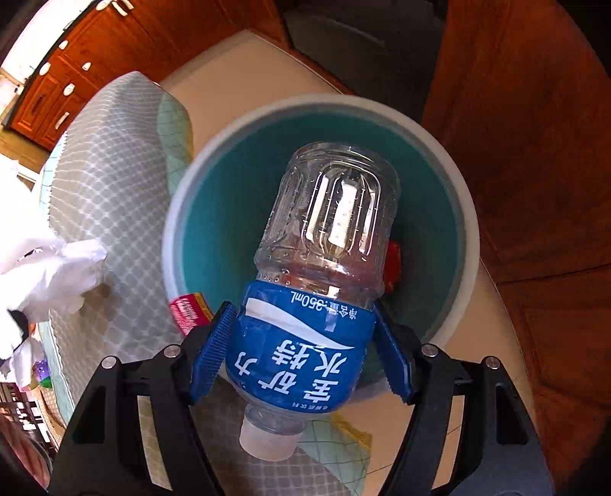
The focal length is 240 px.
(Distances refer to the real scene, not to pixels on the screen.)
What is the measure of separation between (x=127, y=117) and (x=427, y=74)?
17.42 inches

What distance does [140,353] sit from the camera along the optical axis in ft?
0.358

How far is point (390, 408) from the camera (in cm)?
46.7

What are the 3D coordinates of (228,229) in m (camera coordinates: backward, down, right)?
(-0.234, -0.018, -0.076)

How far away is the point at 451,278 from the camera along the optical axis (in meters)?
0.136

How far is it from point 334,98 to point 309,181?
112 millimetres

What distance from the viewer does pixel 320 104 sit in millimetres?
162

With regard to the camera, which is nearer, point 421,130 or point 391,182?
point 391,182

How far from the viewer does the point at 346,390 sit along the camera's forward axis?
8.0cm

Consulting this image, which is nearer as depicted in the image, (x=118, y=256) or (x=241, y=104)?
(x=118, y=256)

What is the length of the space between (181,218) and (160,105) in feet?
1.019

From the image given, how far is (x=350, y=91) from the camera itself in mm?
541

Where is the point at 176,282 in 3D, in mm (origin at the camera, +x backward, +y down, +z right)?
(-157, 27, -94)

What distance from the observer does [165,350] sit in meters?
0.069

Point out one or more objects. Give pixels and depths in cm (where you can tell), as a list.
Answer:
- clear plastic bottle [325,244]
- open bin [429,140]: 13.7 cm

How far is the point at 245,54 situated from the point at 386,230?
3.844ft

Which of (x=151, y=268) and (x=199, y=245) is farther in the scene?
(x=199, y=245)

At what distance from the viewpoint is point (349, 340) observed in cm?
8.0
